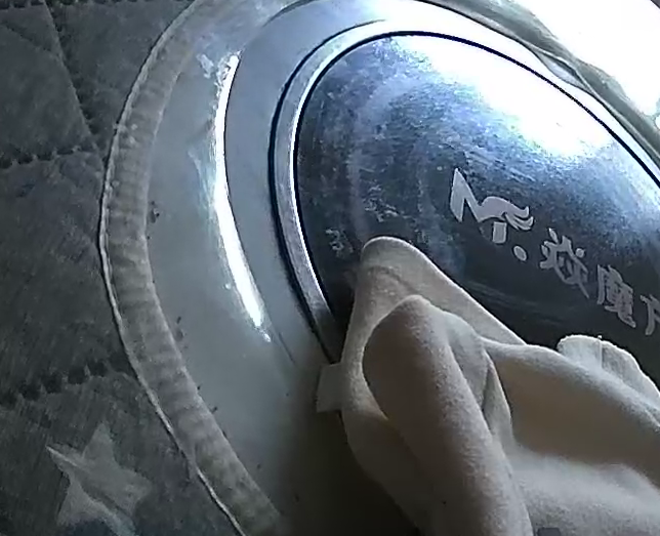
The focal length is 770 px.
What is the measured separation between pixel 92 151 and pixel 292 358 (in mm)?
71

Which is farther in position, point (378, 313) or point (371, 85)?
point (371, 85)

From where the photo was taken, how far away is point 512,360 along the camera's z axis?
175 millimetres

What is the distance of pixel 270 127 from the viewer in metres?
0.224

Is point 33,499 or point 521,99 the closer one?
point 33,499

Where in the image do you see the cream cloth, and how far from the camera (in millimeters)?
(583, 462), 181 millimeters

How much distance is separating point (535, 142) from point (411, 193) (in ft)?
0.279

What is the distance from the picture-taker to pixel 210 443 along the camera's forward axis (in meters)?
0.155

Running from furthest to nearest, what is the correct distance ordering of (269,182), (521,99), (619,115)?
(619,115) → (521,99) → (269,182)

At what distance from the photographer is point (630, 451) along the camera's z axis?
0.187 m

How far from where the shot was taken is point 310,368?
0.185 m

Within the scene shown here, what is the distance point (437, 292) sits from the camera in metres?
0.200

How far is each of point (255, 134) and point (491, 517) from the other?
13.2cm

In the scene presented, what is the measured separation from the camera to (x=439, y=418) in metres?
0.143

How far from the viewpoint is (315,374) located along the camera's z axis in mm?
185

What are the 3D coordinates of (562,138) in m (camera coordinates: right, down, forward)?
(0.098, -0.057, 0.315)

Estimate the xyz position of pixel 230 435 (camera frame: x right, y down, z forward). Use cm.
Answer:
(-2.2, 3.5, 16.0)

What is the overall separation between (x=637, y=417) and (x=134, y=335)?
0.428ft
